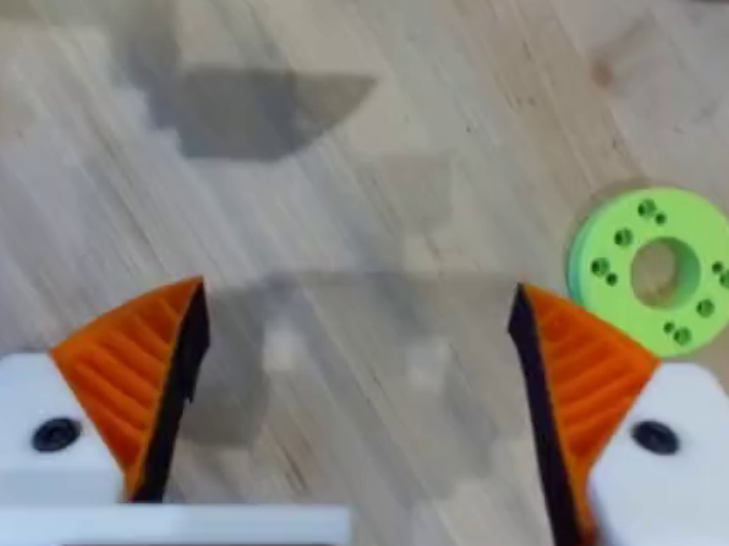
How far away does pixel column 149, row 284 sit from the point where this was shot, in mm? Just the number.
331
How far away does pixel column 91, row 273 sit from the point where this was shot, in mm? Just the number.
328
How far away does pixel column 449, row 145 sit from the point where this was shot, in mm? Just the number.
340
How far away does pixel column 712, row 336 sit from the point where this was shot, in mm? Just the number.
354
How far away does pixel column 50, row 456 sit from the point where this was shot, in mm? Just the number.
114
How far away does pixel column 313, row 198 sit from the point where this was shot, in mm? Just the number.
335
